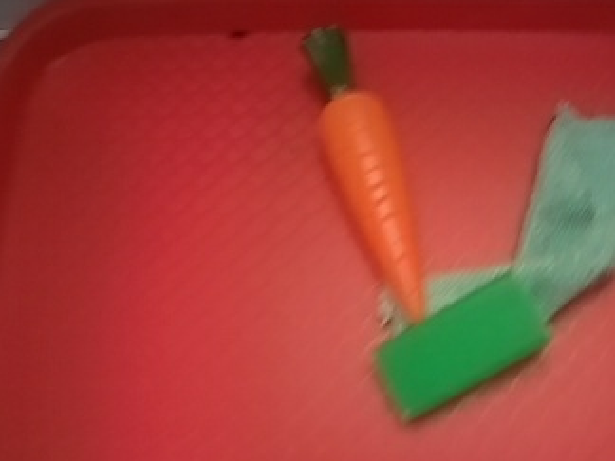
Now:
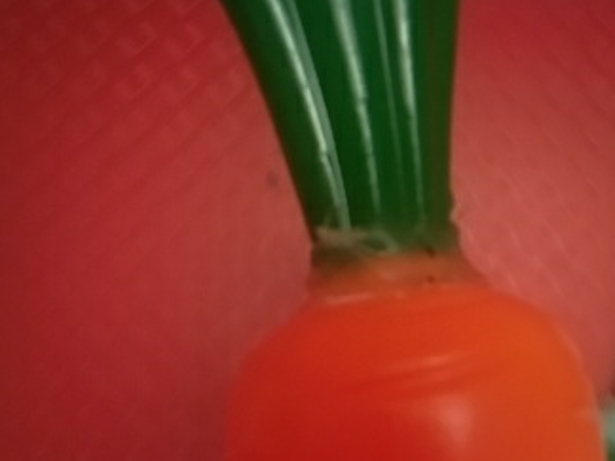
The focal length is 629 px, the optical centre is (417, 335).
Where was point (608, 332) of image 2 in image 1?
[507, 229]
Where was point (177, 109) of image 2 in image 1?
[242, 117]
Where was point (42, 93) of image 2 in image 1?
[167, 114]
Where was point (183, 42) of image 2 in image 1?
[246, 82]
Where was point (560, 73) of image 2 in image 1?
[466, 82]
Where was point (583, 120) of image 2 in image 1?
[482, 107]
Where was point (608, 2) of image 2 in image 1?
[494, 41]
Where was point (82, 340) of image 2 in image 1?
[181, 247]
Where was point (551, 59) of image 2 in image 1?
[460, 75]
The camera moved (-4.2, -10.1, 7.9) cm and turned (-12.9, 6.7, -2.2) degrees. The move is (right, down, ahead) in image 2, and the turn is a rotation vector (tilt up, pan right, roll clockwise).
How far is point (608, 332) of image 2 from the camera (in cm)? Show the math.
Same point in image 1: (507, 229)
Lens distortion: small
Corrected for the turn = (507, 229) rotated by (12.9, -6.7, 2.2) degrees = (443, 79)
Disparity in y = 79 - 332 = -253 px
Pixels from centre = 79 - 335 = -256 px
Depth = (focal length * move down - pixels from centre * move ahead) / disparity = (629 * (-10.1) - (-256) * 7.9) / (-253) = (-6352.9 - (-2022.4)) / (-253) = -4330.5 / (-253) = 17.1 cm
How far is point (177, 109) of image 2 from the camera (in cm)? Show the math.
Same point in image 1: (242, 117)
Lens distortion: small
Corrected for the turn = (242, 117) rotated by (12.9, -6.7, 2.2) degrees = (146, -82)
Disparity in y = -82 - 109 = -191 px
Pixels from centre = -82 - 335 = -417 px
Depth = (focal length * move down - pixels from centre * move ahead) / disparity = (629 * (-10.1) - (-417) * 7.9) / (-191) = (-6352.9 - (-3294.3)) / (-191) = -3058.6 / (-191) = 16.0 cm
